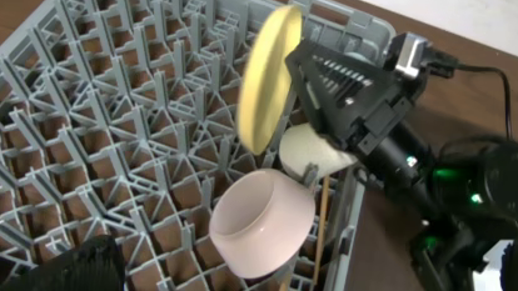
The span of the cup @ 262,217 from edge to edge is four inches.
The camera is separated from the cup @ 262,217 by sixteen inches.
